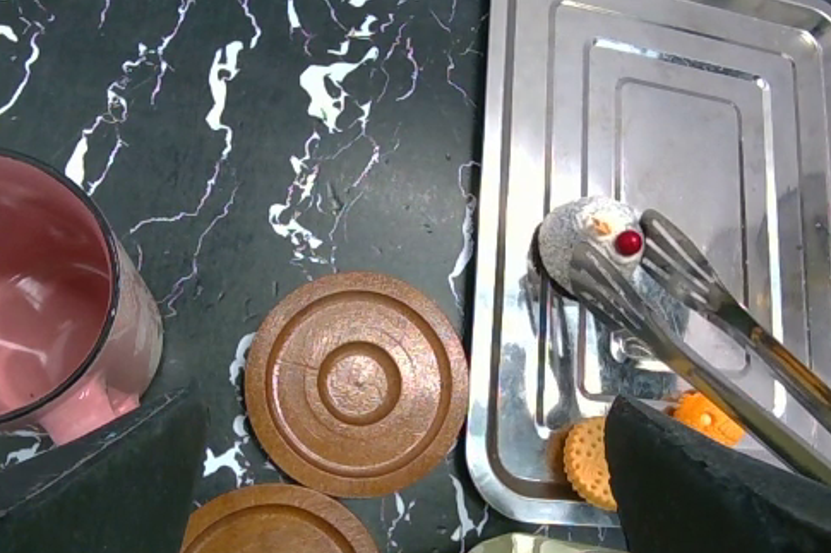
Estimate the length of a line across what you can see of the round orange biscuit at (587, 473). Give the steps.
Real span ≈ 4.1 cm
Opposite edges: (581, 421), (592, 504)
Apparent span = √((592 - 581)² + (504 - 421)²) = 84 px
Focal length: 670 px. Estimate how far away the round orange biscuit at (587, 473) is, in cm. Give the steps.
Depth = focal length · real span / apparent span = 670 · 4.1 / 84 = 32.7 cm
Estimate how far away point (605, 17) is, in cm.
41.2
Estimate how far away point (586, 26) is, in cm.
40.7
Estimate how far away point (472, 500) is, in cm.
33.7
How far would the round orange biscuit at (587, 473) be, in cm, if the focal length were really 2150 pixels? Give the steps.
Depth = focal length · real span / apparent span = 2150 · 4.1 / 84 = 104.9 cm
